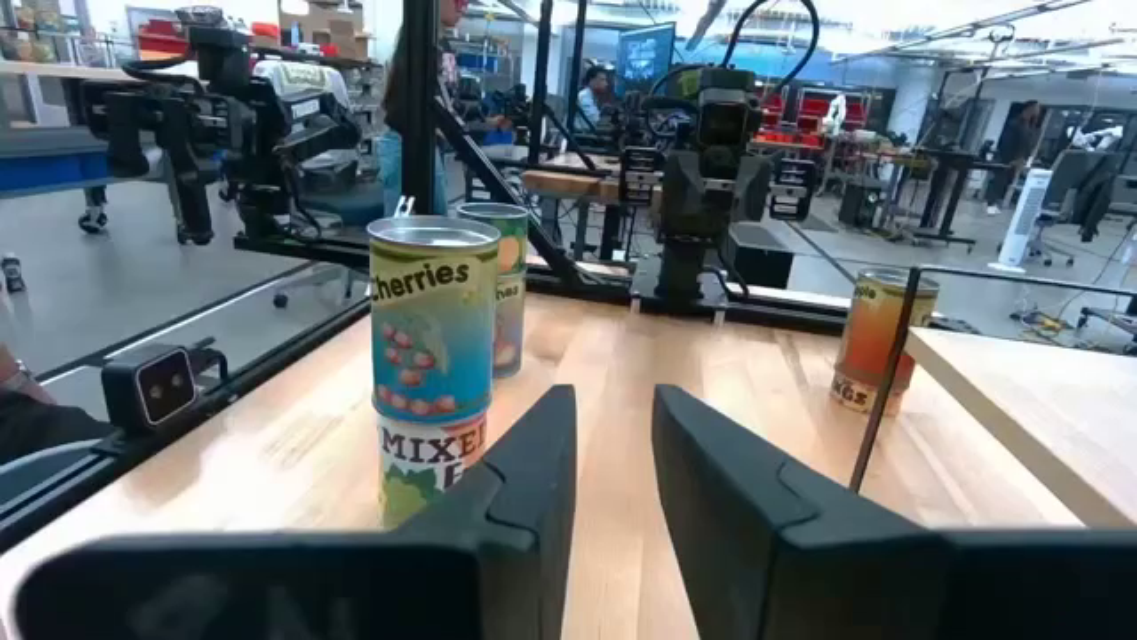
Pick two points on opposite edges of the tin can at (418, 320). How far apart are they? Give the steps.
Real size ≈ 6.1 cm
Edge pixels: (372, 320), (492, 320)
Size in the image = 492 - 372 = 120 px
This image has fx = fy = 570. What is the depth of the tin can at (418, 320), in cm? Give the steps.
Depth = focal length * real size / size in the image = 570 * 6.1 / 120 = 29.0 cm
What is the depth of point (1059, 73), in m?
4.56
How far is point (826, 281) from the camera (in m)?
3.91
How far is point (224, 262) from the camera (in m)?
3.57
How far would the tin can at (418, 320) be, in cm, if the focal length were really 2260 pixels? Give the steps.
Depth = focal length * real size / size in the image = 2260 * 6.1 / 120 = 114.9 cm
